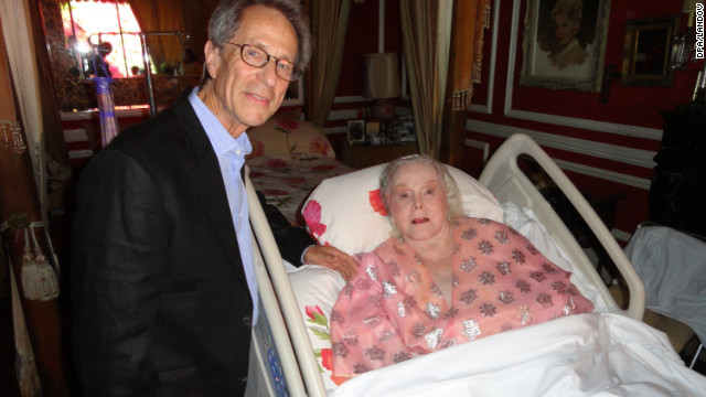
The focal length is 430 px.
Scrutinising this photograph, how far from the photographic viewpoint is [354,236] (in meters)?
1.80

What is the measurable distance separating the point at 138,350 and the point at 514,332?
1.00m

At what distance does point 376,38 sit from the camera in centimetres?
525

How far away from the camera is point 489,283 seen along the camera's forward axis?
1489 mm

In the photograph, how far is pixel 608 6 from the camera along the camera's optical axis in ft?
9.67

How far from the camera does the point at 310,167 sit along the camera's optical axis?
3.63 meters

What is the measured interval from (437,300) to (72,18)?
431 cm

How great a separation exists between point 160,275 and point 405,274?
2.85 feet

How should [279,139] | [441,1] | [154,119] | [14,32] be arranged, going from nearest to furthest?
[154,119] → [14,32] → [441,1] → [279,139]

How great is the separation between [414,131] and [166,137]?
391cm

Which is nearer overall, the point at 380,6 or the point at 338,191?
the point at 338,191

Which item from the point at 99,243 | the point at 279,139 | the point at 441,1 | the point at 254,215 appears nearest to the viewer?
the point at 99,243

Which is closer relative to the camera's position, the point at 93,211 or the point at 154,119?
the point at 93,211

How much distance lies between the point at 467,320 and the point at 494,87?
3119mm

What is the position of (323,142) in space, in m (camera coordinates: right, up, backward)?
(-0.29, 0.55, -4.19)

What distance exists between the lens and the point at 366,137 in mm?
4688

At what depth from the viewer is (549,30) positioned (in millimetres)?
3336

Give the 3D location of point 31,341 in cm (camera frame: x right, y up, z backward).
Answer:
(-141, -62, -187)

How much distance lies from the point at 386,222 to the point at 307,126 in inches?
103

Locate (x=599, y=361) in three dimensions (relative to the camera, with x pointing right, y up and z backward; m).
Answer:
(0.74, -0.49, -1.29)

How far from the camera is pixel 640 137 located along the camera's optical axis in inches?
116

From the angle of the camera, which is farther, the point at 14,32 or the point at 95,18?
the point at 95,18

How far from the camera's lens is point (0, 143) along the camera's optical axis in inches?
61.7
